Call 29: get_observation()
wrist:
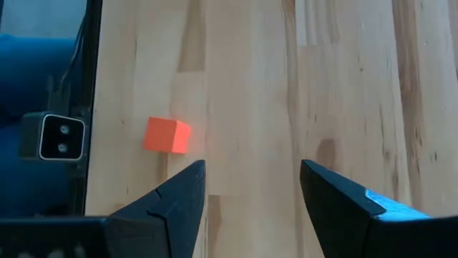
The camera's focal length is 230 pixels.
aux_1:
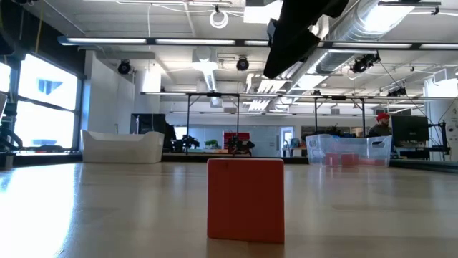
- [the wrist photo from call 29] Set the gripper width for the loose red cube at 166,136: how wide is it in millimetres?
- 30 mm
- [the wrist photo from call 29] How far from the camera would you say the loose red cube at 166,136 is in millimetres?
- 207 mm
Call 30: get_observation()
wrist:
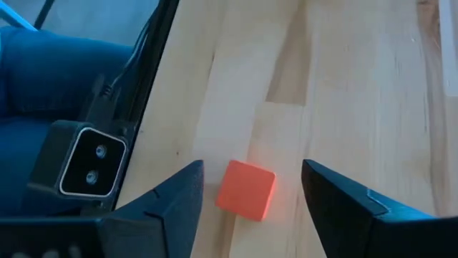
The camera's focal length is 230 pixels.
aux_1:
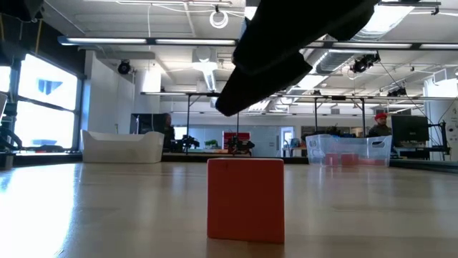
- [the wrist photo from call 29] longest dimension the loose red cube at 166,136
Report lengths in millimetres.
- 43 mm
